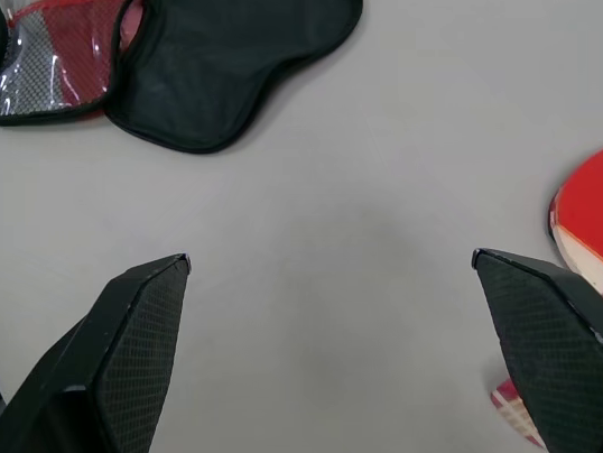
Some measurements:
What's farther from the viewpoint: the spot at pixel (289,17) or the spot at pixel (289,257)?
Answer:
spot at pixel (289,17)
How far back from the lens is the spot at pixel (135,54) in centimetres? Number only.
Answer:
32.6
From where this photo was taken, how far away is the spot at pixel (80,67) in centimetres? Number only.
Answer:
32.4
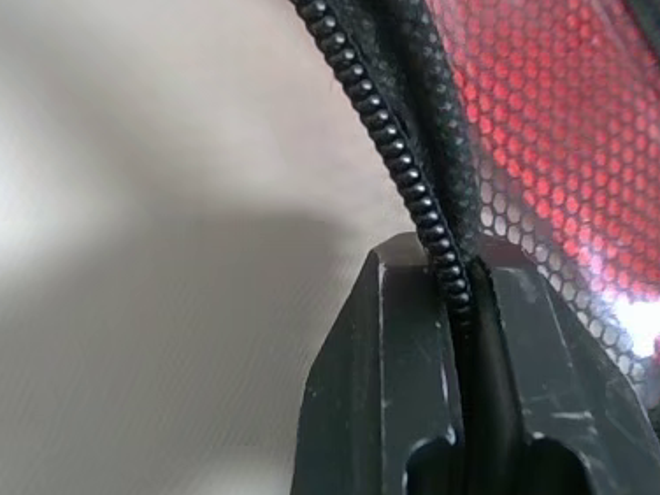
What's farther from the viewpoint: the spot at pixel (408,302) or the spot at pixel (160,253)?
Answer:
spot at pixel (160,253)
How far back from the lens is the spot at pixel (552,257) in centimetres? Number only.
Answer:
11.9
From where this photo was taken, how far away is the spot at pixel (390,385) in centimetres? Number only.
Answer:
6.5
